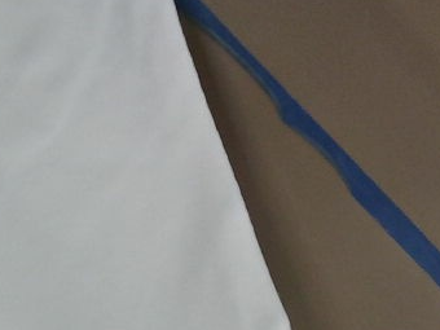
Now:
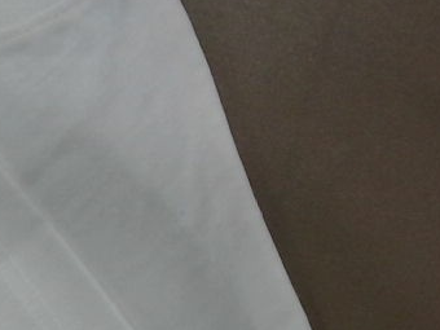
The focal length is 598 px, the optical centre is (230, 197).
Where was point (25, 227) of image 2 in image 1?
out of view
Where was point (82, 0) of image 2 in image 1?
out of view
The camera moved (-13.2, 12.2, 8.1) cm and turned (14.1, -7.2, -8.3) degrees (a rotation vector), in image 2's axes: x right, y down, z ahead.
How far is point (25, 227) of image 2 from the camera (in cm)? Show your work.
In image 1: out of view, so can't triangulate
Estimated depth ≈ 18.4 cm
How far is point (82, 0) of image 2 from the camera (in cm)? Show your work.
In image 1: out of view, so can't triangulate
Estimated depth ≈ 18.9 cm
